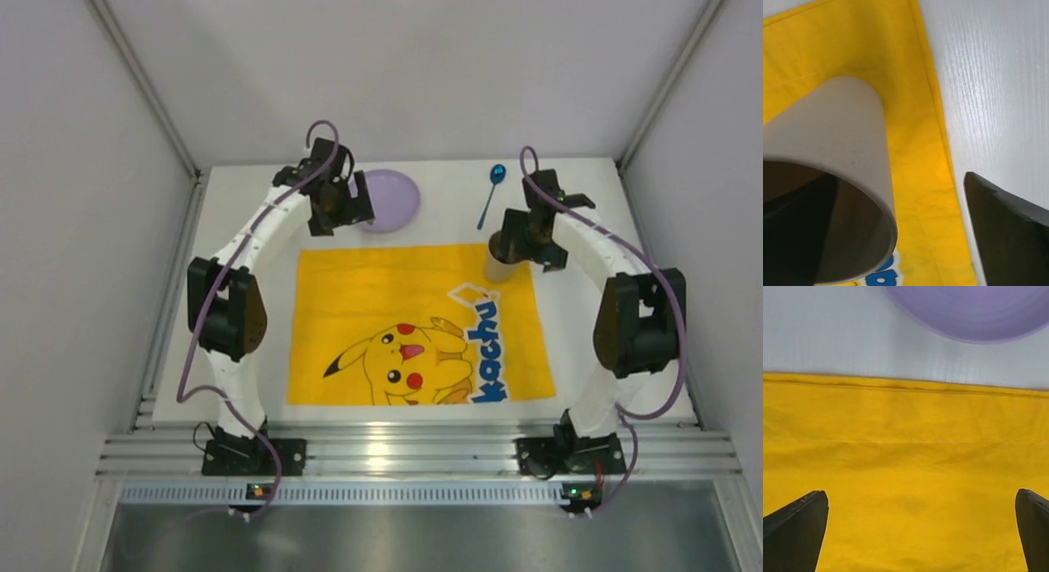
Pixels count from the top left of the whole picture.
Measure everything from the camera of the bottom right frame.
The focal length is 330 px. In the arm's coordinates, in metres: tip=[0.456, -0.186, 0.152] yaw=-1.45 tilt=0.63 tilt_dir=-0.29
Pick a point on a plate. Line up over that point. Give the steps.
Plate: pixel (982, 295)
Going straight down, the gripper lands at: (877, 434)
Gap right in the image: about 0.083 m
Gap up in the image: about 0.104 m
Image right, in the arm's axes = (cos(yaw), sin(yaw)) = (cos(-1.45), sin(-1.45)) = (0.121, -0.993)
Image up, in the arm's axes = (-sin(yaw), cos(yaw)) = (0.993, 0.121)
Move = gap right * image right + gap up * image up = 0.083 * (0.121, -0.993) + 0.104 * (0.993, 0.121) = (0.113, -0.070) m
New position = tip + move = (0.456, -0.186) + (0.113, -0.070) = (0.569, -0.256) m
Length of the move = sqrt(0.113^2 + (-0.070)^2) = 0.133 m
Lined up before the move (within 0.02 m)? 0.133 >= 0.02, so no
